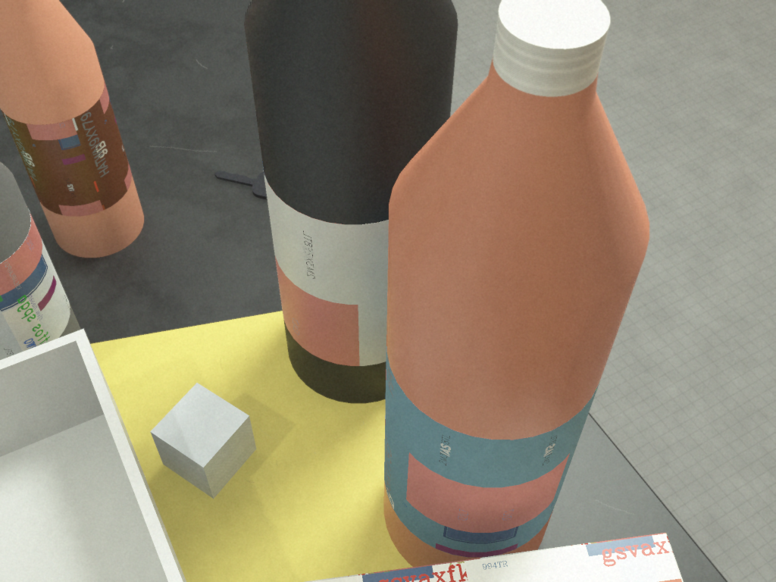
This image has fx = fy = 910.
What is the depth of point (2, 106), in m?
0.506
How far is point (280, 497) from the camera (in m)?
0.492
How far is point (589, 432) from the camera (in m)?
0.520
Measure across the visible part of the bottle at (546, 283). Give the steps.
Real size ~ 8.3 cm
Opposite edges: (387, 281), (633, 285)
Size in the image = sqrt((633 - 387)**2 + (285 - 281)**2) = 246 px
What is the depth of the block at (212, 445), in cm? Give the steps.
Real size ~ 4.9 cm
Opposite edges: (171, 410), (238, 468)
Size in the image = sqrt((238 - 171)**2 + (468 - 410)**2) = 89 px
Depth = focal length * real size / size in the image = 910 * 4.9 / 89 = 50.1 cm
